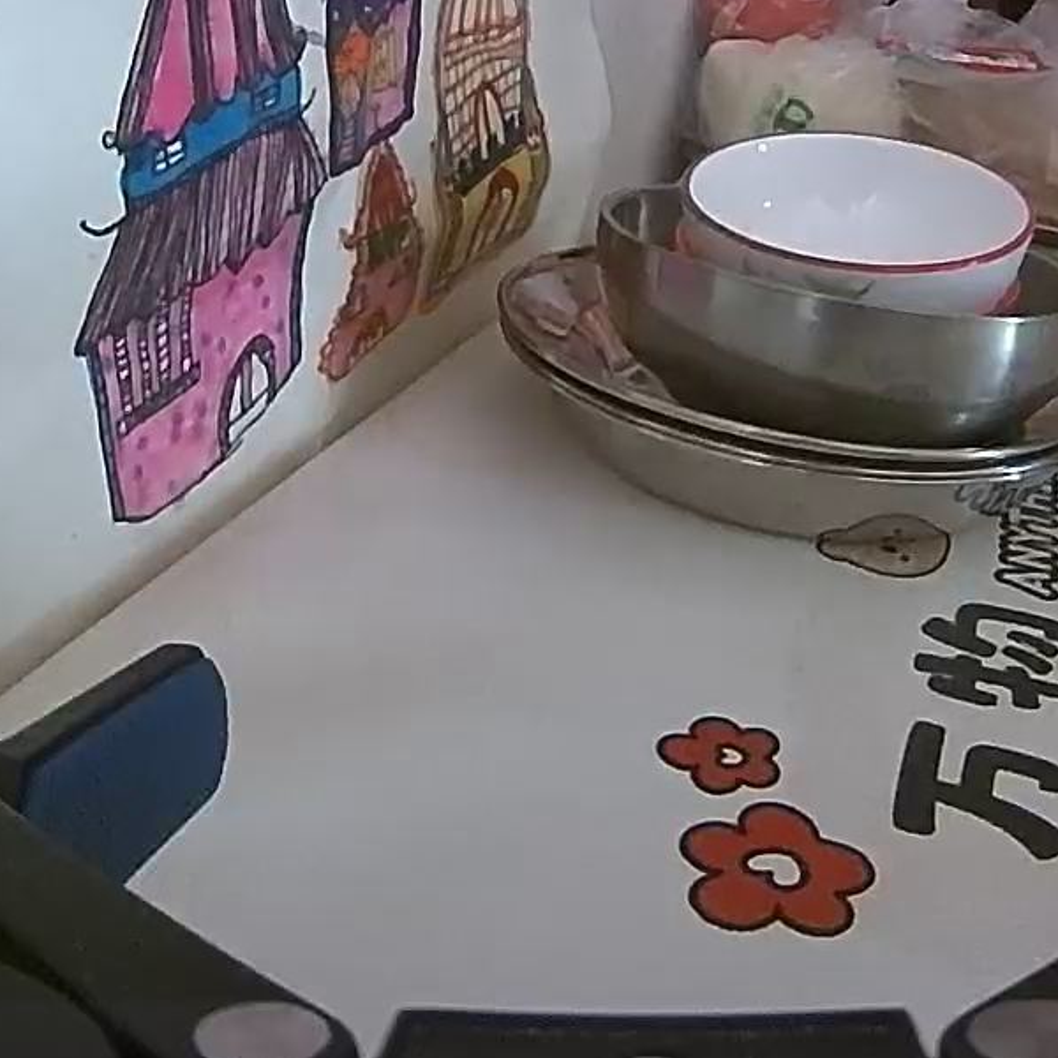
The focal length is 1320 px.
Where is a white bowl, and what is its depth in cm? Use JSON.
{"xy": [866, 217], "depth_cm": 31.6}
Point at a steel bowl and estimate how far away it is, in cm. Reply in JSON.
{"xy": [759, 353], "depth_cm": 28.4}
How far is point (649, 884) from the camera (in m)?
0.191
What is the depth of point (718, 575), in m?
0.284
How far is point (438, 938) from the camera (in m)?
0.175
